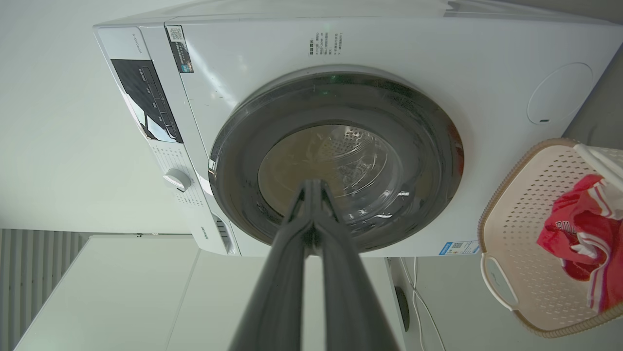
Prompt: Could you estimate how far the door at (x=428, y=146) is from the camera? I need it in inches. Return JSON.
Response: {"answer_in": 16.3}

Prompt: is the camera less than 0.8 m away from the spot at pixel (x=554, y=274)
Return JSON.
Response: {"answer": true}

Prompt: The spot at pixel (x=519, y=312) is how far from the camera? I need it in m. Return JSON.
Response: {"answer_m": 0.416}

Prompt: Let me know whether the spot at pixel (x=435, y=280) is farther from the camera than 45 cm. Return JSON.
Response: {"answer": true}

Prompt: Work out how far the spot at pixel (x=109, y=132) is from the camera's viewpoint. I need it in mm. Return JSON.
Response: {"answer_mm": 1204}

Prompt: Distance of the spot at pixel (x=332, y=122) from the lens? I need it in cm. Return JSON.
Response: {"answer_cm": 39.8}

